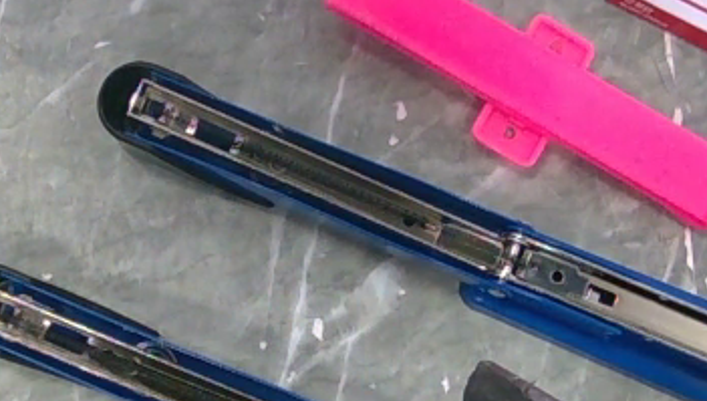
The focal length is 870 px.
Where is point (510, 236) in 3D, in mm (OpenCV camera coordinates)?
(50, 12, 291)

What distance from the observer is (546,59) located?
308mm

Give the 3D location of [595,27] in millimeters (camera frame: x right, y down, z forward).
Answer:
(86, -62, 333)

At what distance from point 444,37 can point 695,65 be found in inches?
3.94

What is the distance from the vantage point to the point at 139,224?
298 mm

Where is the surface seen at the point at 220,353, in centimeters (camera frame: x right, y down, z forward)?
(-4.6, 5.3, 29.6)

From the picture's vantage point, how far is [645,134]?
31.4 centimetres

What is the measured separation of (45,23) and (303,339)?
0.144m

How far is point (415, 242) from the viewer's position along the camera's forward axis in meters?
0.290

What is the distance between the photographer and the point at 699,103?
0.335m

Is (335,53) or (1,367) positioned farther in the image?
(335,53)

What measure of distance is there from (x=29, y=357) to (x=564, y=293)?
175 mm

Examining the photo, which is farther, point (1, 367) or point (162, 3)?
point (162, 3)

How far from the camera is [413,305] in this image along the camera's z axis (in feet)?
1.013

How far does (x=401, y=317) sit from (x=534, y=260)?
50mm

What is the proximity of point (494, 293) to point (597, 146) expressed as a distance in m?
0.063

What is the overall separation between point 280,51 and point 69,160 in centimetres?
8.4

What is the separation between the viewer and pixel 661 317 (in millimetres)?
295

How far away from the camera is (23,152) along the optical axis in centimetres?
29.5

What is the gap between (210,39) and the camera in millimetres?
310
